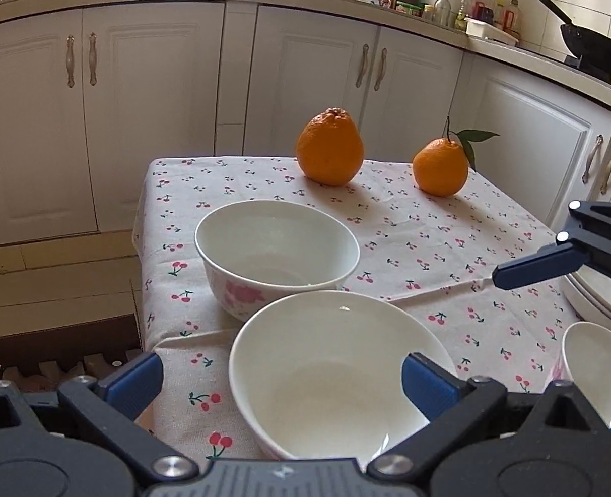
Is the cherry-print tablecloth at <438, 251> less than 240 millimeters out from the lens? No
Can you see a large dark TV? No
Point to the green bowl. I don't see a green bowl.
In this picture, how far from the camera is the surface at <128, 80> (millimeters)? That's 839 millimeters.
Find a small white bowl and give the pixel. <595, 382>
